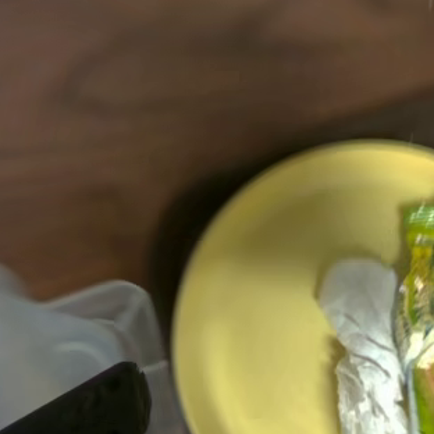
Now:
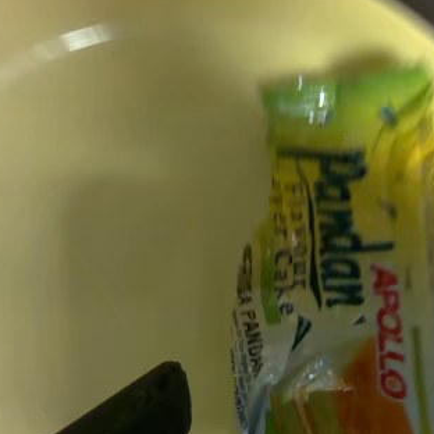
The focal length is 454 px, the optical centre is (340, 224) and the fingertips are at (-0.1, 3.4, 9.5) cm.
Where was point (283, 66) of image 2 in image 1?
[410, 198]
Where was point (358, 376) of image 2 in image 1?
out of view
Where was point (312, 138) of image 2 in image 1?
[428, 234]
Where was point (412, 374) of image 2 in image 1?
out of view
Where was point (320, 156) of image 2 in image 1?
[432, 243]
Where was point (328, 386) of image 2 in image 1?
out of view
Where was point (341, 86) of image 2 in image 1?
out of view
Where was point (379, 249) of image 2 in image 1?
out of view
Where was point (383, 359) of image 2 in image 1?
out of view
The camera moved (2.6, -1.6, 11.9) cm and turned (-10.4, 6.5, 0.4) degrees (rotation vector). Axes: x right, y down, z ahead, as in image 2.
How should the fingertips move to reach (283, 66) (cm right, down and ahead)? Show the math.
Same point in image 1: (410, 198)
Lens distortion: small
Corrected for the turn = (410, 198) rotated by (10.4, -6.5, -0.4) degrees = (359, 114)
Disparity in x = 359 − 283 = 76 px
Pixels from centre = 359 − 340 = 19 px
Depth = (focal length × move right − pixels from centre × move ahead) ÷ disparity = (454 × 2.6 − 19 × 11.9) ÷ 76 = (1180.4 − 226.1) ÷ 76 = 954.3 ÷ 76 = 12.6 cm
Right of the camera = (x − centre x) × depth ÷ focal length = (283 − 340) × 12.6 ÷ 454 = -1.6 cm
Down from the camera = (y − centre y) × depth ÷ focal length = (66 − 224) × 12.6 ÷ 454 = -4.4 cm
From the fingertips = (right, down, depth) − fingertips = (-1.6, -4.4, 12.6) − (-0.1, 3.4, 9.5) = (-1.5, -7.8, 3.1) cm
Between the fingers? no
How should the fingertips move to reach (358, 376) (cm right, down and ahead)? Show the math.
Same point in image 1: out of view, so can't triangulate
Depth by eye ≈ 11.0 cm
Right of the camera = (x − centre x) × depth ÷ focal length = (358 − 340) × 11.0 ÷ 454 = 0.4 cm
Down from the camera = (y − centre y) × depth ÷ focal length = (376 − 224) × 11.0 ÷ 454 = 3.7 cm
From the fingertips = (right, down, depth) − fingertips = (0.4, 3.7, 11.0) − (-0.1, 3.4, 9.5) = (0.5, 0.3, 1.5) cm
Between the fingers? maybe
